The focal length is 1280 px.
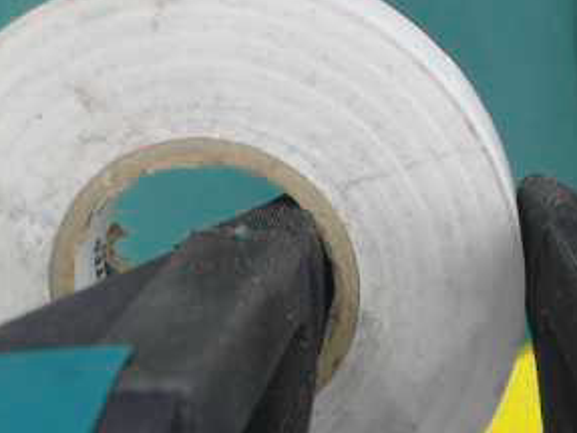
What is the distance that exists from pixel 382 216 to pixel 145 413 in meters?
0.060

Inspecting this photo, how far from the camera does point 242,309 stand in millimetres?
108

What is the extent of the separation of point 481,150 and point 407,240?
1.3cm

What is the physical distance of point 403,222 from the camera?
14.4 centimetres

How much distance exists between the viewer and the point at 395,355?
0.490ft

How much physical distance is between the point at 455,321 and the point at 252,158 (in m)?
0.031

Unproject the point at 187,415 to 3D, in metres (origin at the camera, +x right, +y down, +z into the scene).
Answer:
(-0.007, 0.014, 0.088)

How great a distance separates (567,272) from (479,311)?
2.9cm

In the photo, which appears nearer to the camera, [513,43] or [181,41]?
[181,41]

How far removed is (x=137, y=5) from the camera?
0.136 metres

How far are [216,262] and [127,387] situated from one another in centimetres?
3.1

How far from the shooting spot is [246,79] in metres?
0.138

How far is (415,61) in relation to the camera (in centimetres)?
13.7

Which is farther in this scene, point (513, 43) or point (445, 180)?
point (513, 43)

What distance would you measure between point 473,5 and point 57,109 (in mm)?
243

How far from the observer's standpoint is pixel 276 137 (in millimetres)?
140

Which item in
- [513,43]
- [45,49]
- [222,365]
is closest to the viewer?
[222,365]

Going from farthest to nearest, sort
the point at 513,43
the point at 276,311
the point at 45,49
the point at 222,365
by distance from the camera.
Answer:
the point at 513,43
the point at 45,49
the point at 276,311
the point at 222,365

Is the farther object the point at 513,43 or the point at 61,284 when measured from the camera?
the point at 513,43

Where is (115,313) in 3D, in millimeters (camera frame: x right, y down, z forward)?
(-14, 8, 109)

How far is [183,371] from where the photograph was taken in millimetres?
92

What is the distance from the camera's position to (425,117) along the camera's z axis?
0.458ft

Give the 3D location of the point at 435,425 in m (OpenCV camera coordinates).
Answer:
(0.017, 0.025, 0.153)
